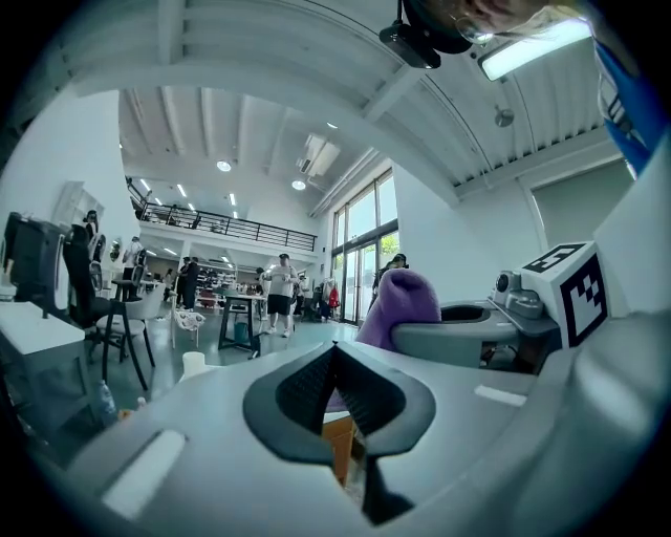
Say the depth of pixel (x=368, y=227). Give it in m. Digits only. 4.84
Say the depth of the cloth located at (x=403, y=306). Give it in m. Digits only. 0.13
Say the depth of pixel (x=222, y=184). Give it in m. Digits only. 5.19
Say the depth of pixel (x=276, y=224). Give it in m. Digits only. 6.35
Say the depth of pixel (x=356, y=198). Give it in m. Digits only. 5.60
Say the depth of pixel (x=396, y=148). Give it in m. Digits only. 1.41
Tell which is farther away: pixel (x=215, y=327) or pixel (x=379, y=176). pixel (x=379, y=176)
